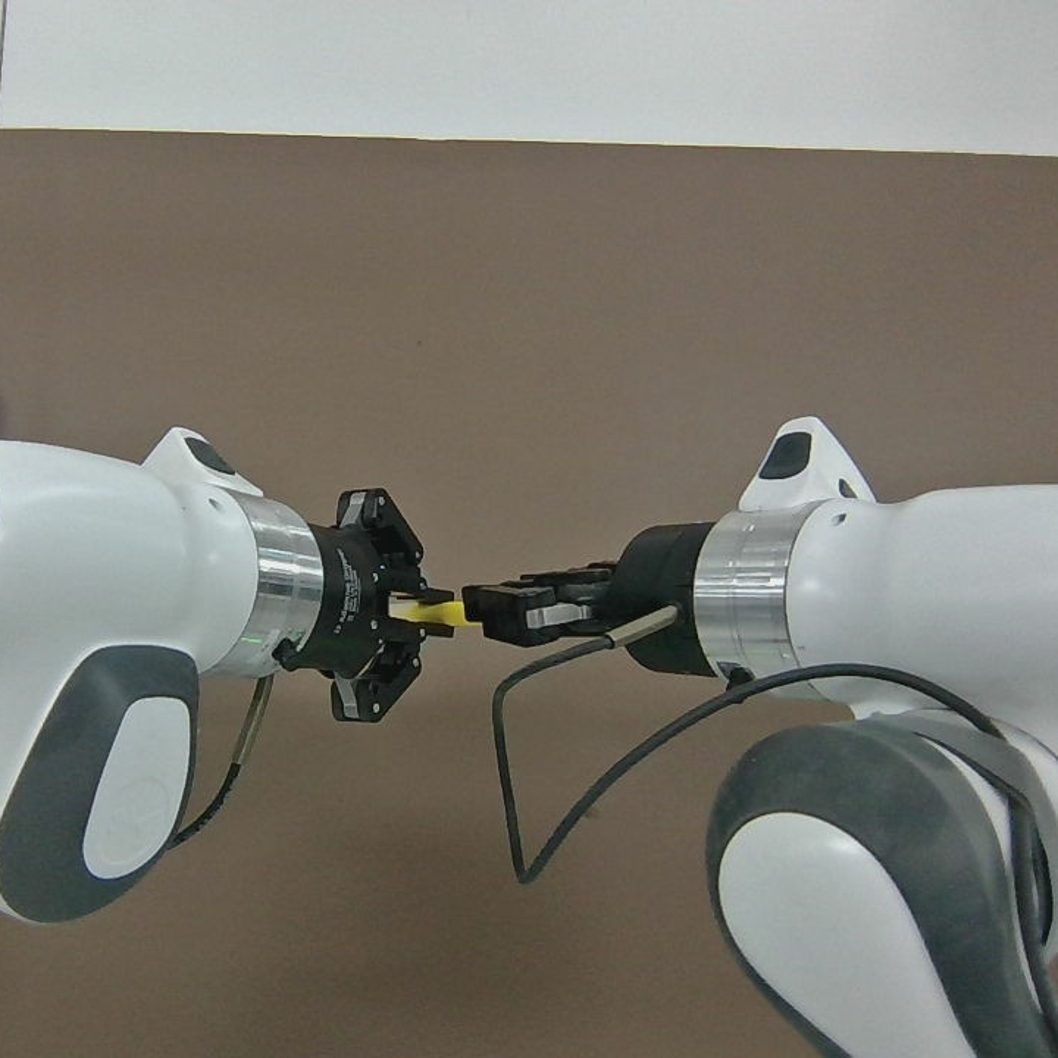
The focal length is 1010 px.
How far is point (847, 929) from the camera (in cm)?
30.5
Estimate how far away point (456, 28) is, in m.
0.95
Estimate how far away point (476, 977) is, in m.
0.83
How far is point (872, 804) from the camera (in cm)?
30.8
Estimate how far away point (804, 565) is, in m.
0.41
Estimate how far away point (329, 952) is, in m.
0.83
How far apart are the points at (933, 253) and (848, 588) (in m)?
0.67
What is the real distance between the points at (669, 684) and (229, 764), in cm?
38.0
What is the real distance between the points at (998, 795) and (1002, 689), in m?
0.05
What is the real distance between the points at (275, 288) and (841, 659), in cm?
65.3
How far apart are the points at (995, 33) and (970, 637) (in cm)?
86.8
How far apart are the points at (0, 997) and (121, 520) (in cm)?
62.9
